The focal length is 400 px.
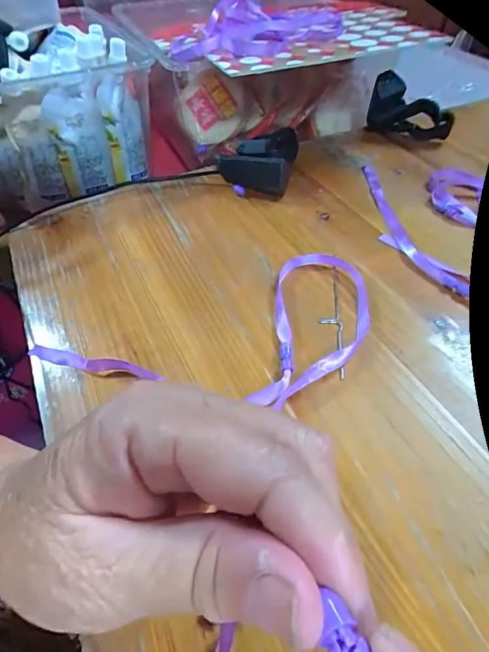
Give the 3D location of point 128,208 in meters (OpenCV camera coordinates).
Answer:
(-0.115, -0.117, 0.400)

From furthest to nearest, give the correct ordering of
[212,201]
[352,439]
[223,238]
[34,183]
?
[34,183] → [212,201] → [223,238] → [352,439]

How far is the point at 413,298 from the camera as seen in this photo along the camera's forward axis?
307 mm

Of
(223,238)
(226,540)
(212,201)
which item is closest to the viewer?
(226,540)

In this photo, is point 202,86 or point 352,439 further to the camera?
point 202,86

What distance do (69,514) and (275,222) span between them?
0.316 metres

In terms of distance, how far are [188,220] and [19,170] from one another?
203 mm

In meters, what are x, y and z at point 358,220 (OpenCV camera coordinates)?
(0.109, -0.100, 0.383)

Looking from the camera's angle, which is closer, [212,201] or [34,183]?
[212,201]

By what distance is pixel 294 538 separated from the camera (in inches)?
3.56

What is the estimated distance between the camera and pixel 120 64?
0.421 metres

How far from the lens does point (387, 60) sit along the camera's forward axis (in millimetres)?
511

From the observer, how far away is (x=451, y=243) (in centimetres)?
37.0

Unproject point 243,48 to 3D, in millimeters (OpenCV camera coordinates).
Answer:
(-1, -268, 390)

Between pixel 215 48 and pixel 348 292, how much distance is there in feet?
0.969

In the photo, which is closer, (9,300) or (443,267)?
(443,267)

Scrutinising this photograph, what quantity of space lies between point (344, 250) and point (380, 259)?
0.102 ft

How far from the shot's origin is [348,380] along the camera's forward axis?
0.856 ft

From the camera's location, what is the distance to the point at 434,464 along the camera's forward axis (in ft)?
0.740

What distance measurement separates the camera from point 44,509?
0.333ft

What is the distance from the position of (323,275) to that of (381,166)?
21.9cm

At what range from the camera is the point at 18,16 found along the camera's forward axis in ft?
1.789

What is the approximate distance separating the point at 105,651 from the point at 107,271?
10.07 inches
